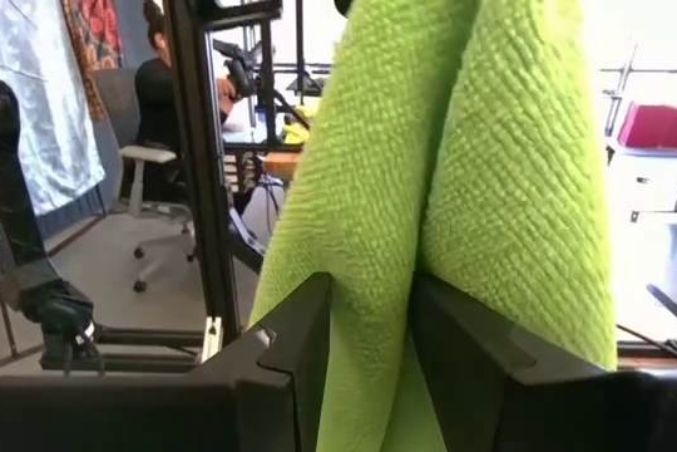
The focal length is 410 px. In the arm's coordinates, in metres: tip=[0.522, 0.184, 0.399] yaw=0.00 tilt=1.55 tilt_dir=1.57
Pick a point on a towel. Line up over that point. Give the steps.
Towel: at (374, 313)
Spot straight below the gripper: (381, 293)
Gap right in the image: about -0.002 m
Gap up in the image: about -0.010 m
Image right, in the arm's axes = (cos(yaw), sin(yaw)) = (cos(0.00), sin(0.00)) = (1.000, 0.000)
Image up, in the arm's axes = (-sin(yaw), cos(yaw)) = (0.000, 1.000)
Move = gap right * image right + gap up * image up = -0.002 * (1.000, 0.000) + (-0.010) * (0.000, 1.000) = (-0.002, -0.010) m
Goal = tip + move = (0.522, 0.184) + (-0.002, -0.010) = (0.520, 0.174) m
Distance to move = sqrt((-0.002)^2 + (-0.010)^2) = 0.010 m
Already lined up (within 0.02 m)? 0.010 < 0.02, so yes
